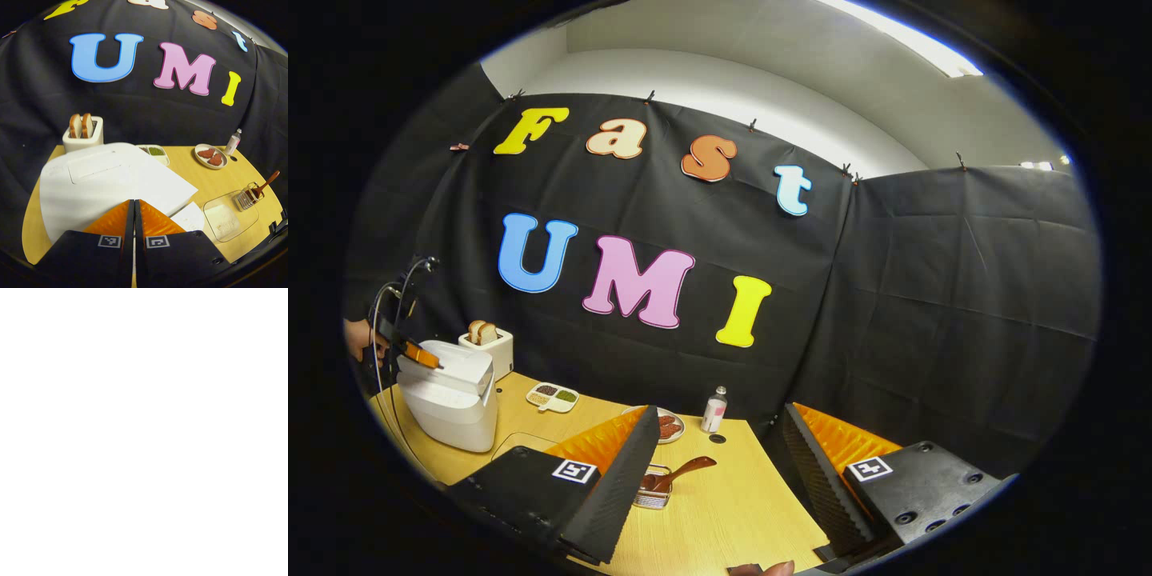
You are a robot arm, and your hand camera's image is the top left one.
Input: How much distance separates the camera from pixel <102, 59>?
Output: ~40.8 cm.
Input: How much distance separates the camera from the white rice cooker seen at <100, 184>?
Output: ~18.2 cm.
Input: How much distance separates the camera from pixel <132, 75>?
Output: ~49.1 cm.
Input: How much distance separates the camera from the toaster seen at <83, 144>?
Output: ~34.8 cm.
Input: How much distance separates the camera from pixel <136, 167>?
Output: ~23.4 cm.
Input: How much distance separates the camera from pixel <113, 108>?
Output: ~56.4 cm.
